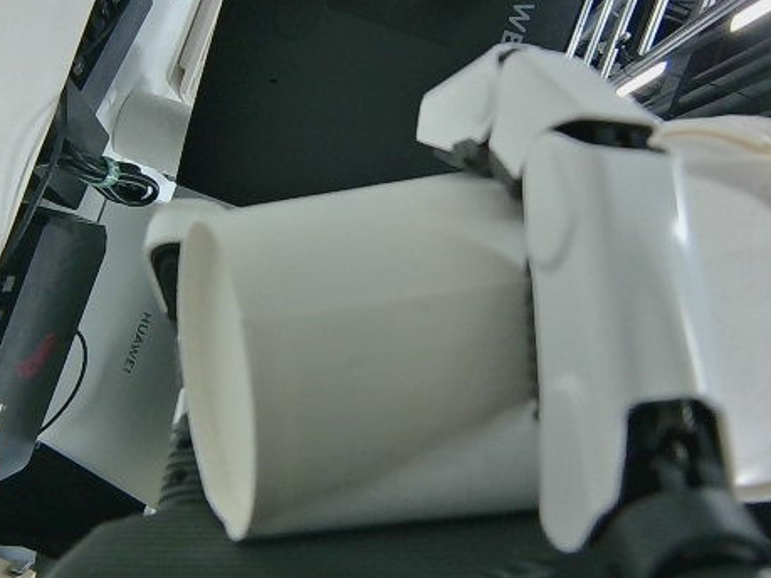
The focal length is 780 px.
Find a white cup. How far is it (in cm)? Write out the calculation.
Position in the image: (356, 333)
Opposite edges: (342, 194), (376, 524)
Apparent size = √((376 − 342)² + (524 − 194)²) = 332 px
True size ≈ 4.5 cm
Depth = focal length × true size / apparent size = 780 × 4.5 / 332 = 10.6 cm
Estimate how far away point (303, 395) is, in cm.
9.6
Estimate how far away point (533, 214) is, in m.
0.097
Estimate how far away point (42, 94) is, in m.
0.504
